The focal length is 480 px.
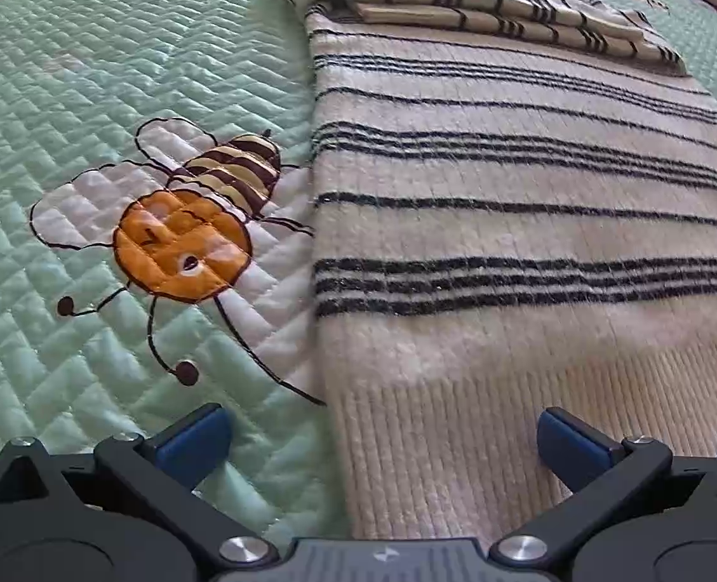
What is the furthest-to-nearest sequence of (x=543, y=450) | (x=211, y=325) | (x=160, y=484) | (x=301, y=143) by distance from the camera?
1. (x=301, y=143)
2. (x=211, y=325)
3. (x=543, y=450)
4. (x=160, y=484)

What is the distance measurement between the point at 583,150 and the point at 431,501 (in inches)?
8.19

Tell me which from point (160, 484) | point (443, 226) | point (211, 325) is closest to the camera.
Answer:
point (160, 484)

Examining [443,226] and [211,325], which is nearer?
[211,325]

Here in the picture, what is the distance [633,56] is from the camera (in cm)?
36.7

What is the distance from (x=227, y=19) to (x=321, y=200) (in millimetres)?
273

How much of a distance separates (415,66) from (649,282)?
19.2cm

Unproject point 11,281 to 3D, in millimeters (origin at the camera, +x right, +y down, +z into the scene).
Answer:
(-150, -5, 165)

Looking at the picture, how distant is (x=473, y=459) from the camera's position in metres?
0.136

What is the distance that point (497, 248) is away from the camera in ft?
0.610

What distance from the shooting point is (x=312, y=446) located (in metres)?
0.140

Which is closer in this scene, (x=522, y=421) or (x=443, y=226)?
(x=522, y=421)

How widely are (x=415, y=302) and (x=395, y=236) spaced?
3.0 cm

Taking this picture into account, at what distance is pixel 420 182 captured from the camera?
0.204 meters

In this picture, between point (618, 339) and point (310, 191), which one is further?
point (310, 191)

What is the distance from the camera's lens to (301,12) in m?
0.338

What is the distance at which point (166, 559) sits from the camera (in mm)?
55

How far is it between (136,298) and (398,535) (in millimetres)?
122

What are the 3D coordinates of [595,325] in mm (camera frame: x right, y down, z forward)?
(92, 13, 169)

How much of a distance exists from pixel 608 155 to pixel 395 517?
22.9 centimetres

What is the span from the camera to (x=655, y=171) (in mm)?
241

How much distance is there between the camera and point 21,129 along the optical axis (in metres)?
0.240

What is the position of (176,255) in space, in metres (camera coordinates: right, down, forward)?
(-0.073, -0.014, 0.180)
